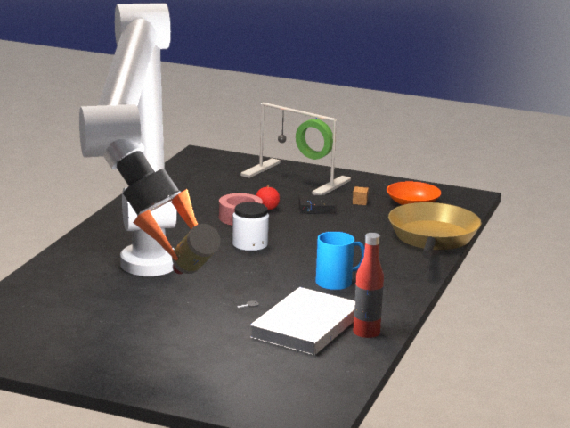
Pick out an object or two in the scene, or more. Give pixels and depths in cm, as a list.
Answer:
- pan (434, 226): 364.5 cm
- bowl (412, 193): 385.2 cm

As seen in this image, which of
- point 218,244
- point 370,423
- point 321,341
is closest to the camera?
point 218,244

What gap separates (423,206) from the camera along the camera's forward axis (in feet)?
12.091

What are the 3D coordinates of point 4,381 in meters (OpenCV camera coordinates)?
(-0.569, 0.339, 2.807)

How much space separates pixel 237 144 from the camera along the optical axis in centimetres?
709.5

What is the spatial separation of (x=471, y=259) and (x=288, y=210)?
7.310ft

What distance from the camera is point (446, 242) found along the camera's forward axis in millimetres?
3486

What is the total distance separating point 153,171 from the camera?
9.292 ft

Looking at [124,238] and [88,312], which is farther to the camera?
[124,238]

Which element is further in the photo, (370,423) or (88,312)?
(370,423)

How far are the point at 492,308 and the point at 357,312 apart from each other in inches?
95.71

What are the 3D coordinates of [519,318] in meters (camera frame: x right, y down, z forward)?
(0.898, 0.400, 5.287)

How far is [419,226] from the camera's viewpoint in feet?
11.929

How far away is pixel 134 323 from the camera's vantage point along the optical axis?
3.059 metres

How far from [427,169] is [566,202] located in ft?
2.407

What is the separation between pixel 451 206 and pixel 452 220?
0.130 feet

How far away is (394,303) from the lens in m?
3.200

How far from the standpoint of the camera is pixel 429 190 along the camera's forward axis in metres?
3.840
